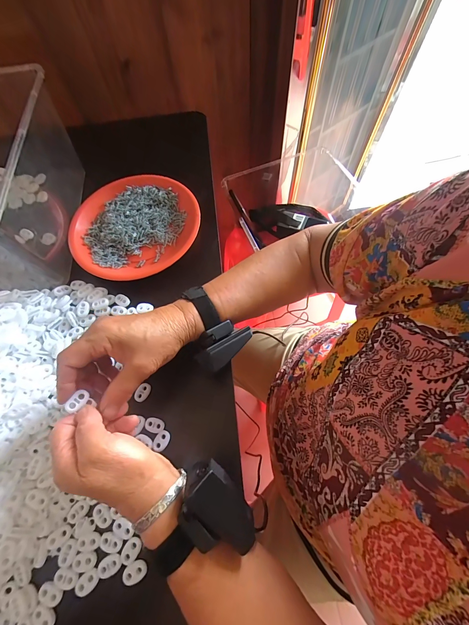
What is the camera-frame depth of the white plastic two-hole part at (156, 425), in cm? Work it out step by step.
Edge pixels: (144, 425), (164, 425)
Physical size across the line of sight ≈ 2.3 cm
Apparent size = 164 - 144 = 20 px
Focal length ≈ 260 px
Distance from the camera = focal length × physical size / apparent size = 260 × 2.3 / 20 = 29.9 cm
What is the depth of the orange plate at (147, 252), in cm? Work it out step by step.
Edge pixels: (68, 228), (199, 228)
Physical size across the line of sight ≈ 20.3 cm
Apparent size = 199 - 68 = 131 px
Distance from the camera = focal length × physical size / apparent size = 260 × 20.3 / 131 = 40.3 cm
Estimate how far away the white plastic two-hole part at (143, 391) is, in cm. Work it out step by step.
Edge pixels: (148, 383), (136, 401)
Physical size across the line of sight ≈ 2.6 cm
Apparent size = √((148 - 136)² + (401 - 383)²) = 22 px
Distance from the camera = focal length × physical size / apparent size = 260 × 2.6 / 22 = 30.7 cm
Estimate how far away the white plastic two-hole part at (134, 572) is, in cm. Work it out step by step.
Edge pixels: (122, 581), (146, 564)
Physical size across the line of sight ≈ 2.8 cm
Apparent size = √((146 - 122)² + (581 - 564)²) = 29 px
Distance from the camera = focal length × physical size / apparent size = 260 × 2.8 / 29 = 25.1 cm
